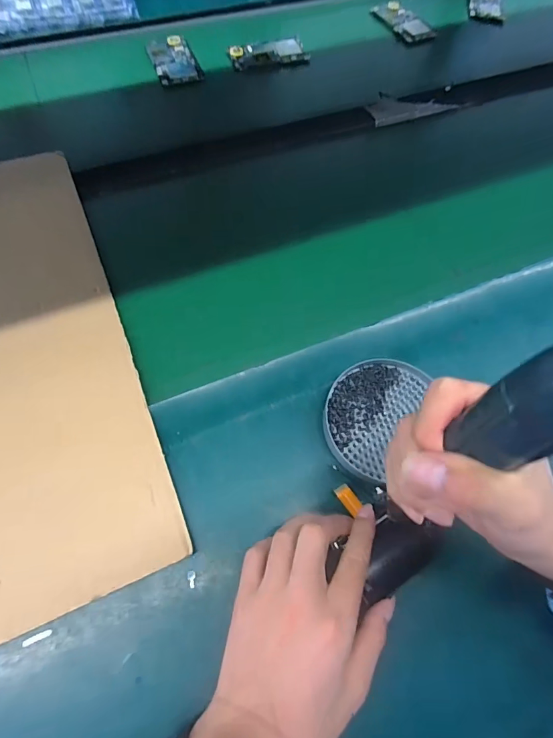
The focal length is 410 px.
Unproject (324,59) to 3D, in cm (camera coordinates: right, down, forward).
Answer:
(7.9, -51.1, 68.3)

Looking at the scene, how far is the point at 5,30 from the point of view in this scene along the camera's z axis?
0.63 metres

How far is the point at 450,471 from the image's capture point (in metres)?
0.19

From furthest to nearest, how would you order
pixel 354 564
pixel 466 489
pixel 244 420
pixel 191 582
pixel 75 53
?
pixel 75 53 → pixel 244 420 → pixel 191 582 → pixel 354 564 → pixel 466 489

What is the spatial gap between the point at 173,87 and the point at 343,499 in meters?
0.64

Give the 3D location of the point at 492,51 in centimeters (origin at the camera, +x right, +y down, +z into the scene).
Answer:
(48.0, -70.5, 92.0)

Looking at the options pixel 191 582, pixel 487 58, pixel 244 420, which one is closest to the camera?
pixel 191 582

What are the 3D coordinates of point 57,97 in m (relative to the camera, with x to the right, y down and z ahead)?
(-0.317, -0.393, 0.599)

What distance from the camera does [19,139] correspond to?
1.998 ft

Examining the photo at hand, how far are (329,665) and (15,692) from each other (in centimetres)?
22.5

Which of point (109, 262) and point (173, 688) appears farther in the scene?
point (109, 262)

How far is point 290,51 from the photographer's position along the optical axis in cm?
66.7

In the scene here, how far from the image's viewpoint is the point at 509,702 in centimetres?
30.1

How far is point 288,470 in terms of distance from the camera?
37.3cm

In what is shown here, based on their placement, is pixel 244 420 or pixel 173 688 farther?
pixel 244 420

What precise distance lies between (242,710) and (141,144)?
2.322 feet

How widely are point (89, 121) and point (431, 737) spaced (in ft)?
2.66

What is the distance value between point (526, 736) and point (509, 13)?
121.4 centimetres

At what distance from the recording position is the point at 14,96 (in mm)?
596

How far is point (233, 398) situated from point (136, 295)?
0.550 ft

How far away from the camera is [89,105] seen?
1.997 ft

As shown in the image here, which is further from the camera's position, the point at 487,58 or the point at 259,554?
the point at 487,58

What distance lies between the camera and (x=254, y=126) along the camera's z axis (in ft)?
2.28
